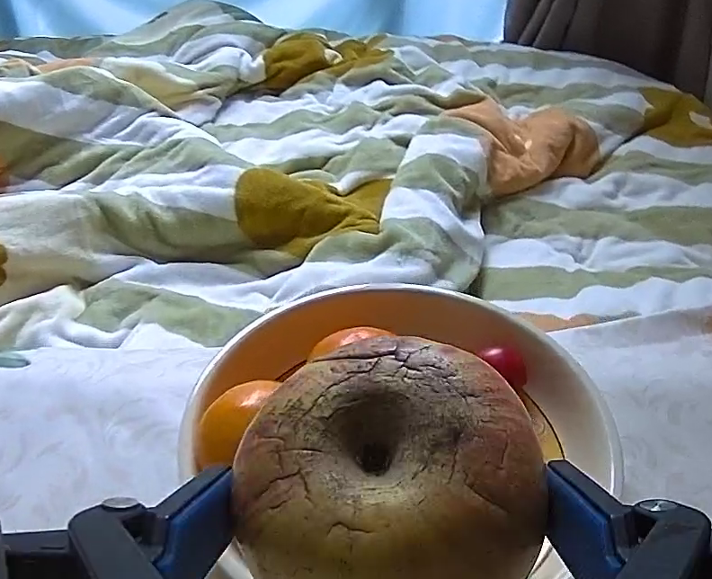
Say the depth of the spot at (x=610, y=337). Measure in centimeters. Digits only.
39.6
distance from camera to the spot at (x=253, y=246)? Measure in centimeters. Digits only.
71.2
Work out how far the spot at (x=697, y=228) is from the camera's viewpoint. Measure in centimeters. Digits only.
77.0
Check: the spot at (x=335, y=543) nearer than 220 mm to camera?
yep
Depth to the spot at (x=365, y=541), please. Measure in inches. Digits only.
4.3
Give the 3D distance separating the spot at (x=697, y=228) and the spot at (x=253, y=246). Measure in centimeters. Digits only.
54.3
